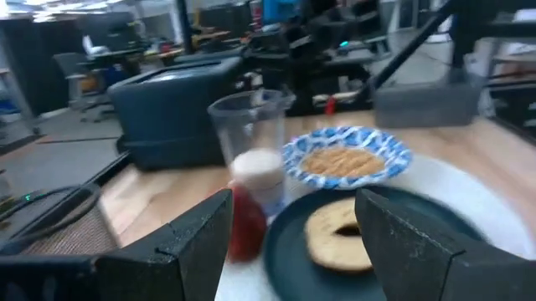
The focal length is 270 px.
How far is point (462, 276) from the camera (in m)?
0.054
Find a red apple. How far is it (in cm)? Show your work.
Position in the image: (248, 231)
Opposite edges: (246, 261), (248, 192)
Size in the image = √((248 - 246)² + (261 - 192)²) = 69 px
Real size ≈ 7.3 cm
Distance = focal length · real size / size in the image = 270 · 7.3 / 69 = 28.6 cm
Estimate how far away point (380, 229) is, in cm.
8.6
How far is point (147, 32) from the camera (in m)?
4.593
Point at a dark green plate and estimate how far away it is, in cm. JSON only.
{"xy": [302, 281], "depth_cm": 23.9}
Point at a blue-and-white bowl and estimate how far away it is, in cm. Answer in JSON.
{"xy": [371, 139], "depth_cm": 44.8}
